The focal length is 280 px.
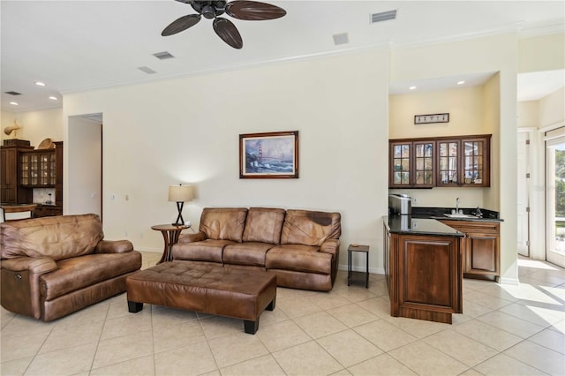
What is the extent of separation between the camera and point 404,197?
4.04 meters

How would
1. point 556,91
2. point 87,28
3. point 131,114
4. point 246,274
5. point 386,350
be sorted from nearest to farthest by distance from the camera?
1. point 386,350
2. point 246,274
3. point 87,28
4. point 556,91
5. point 131,114

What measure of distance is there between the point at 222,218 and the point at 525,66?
4.86 metres

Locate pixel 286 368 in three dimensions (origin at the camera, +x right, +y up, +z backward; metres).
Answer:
(0.03, -1.30, -2.01)

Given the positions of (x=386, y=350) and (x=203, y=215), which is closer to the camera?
(x=386, y=350)

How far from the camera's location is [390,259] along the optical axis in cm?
285

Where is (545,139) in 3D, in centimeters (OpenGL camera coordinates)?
(446, 83, -475)

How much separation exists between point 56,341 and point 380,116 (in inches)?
177

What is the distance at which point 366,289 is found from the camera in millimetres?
3566

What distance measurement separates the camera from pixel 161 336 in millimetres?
2432

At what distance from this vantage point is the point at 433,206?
4691mm

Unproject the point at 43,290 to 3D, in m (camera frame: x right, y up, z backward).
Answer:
(-2.22, -0.96, -2.61)

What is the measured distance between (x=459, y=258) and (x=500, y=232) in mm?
1788

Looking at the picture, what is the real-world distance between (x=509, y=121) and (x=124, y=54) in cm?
577

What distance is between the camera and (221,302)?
98.5 inches

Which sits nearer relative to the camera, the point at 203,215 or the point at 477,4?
the point at 477,4

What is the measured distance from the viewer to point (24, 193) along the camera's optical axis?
7270 millimetres

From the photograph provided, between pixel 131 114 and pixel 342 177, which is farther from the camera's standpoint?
pixel 131 114

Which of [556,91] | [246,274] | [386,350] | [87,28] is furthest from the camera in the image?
[556,91]

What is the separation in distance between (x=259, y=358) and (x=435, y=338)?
152 centimetres

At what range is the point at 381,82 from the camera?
165 inches

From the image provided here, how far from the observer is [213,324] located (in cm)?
266

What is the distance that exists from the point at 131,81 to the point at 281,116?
10.5 feet
